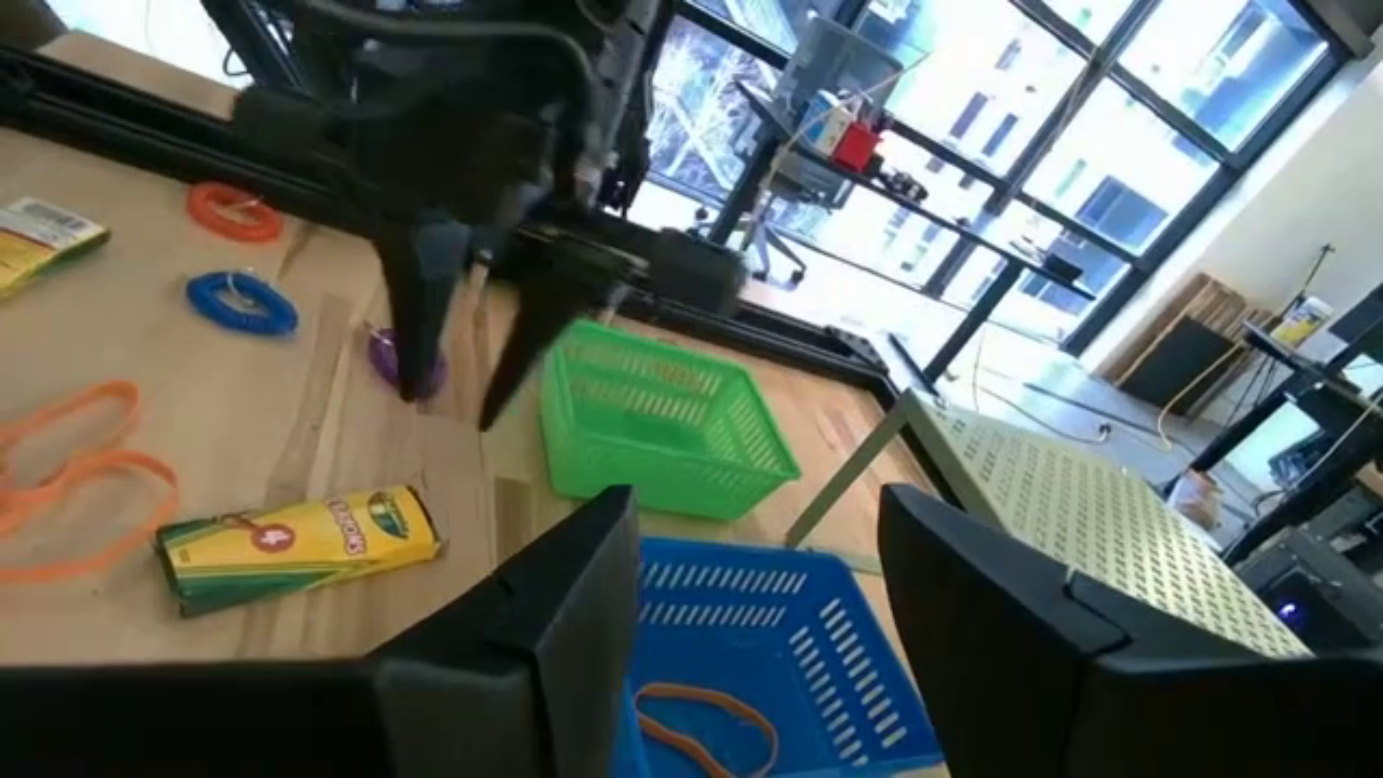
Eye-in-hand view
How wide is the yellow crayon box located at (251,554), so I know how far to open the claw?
roughly 1.4 inches
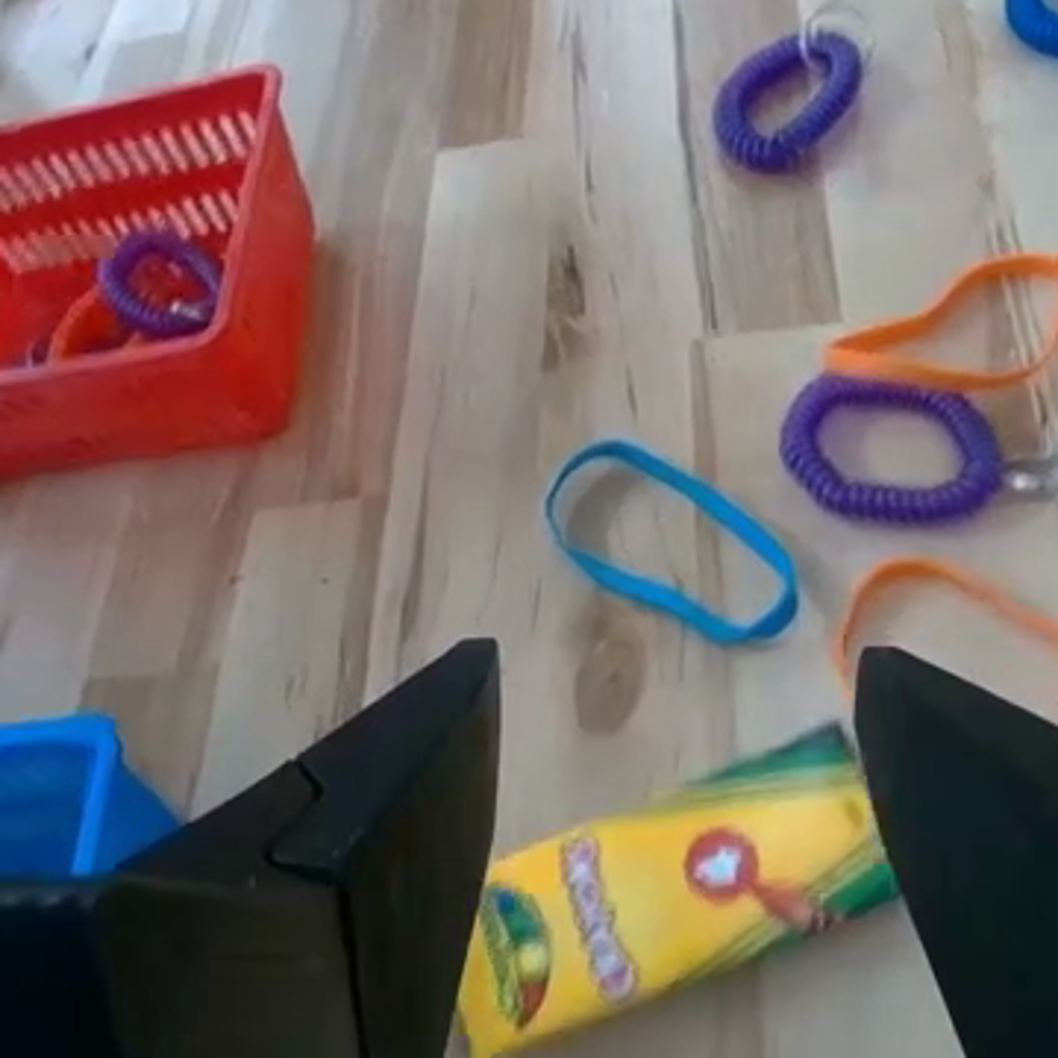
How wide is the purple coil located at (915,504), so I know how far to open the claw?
roughly 2.1 inches
